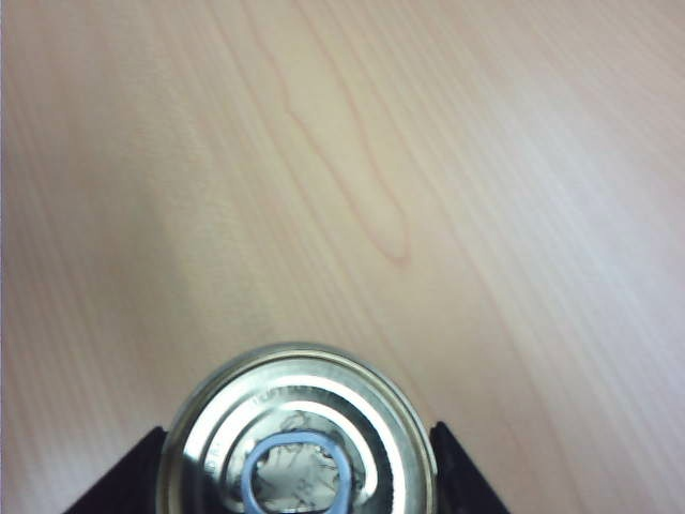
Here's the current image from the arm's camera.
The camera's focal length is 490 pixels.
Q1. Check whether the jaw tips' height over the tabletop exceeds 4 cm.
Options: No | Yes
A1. Yes

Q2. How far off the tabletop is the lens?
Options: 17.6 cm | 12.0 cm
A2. 17.6 cm

